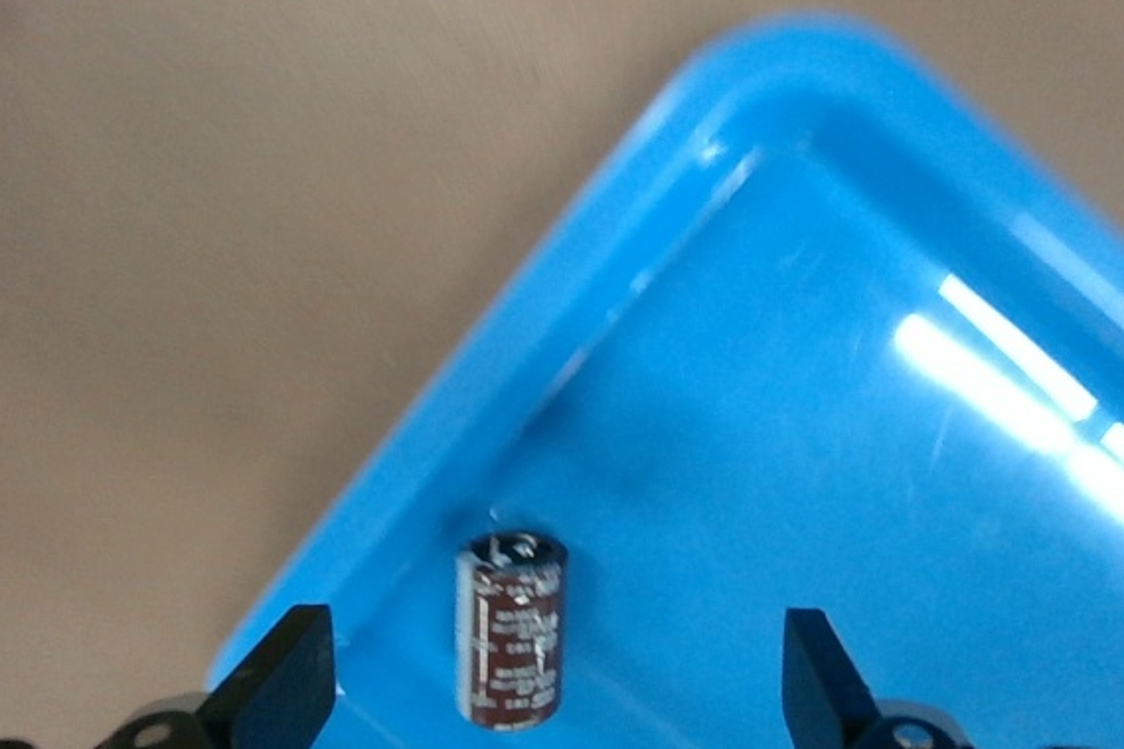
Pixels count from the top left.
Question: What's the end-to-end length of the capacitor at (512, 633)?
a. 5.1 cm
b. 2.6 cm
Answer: a. 5.1 cm

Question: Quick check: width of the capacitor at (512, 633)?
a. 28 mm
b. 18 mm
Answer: a. 28 mm

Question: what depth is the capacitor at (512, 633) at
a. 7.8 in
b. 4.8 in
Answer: a. 7.8 in

